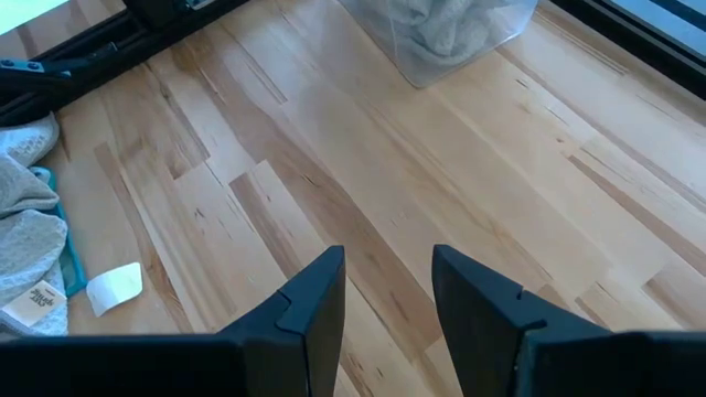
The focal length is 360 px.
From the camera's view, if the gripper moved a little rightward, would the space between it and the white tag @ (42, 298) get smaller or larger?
Larger.
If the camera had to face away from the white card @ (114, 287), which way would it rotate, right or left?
Right.
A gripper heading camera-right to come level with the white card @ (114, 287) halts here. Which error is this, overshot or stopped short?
Overshot.
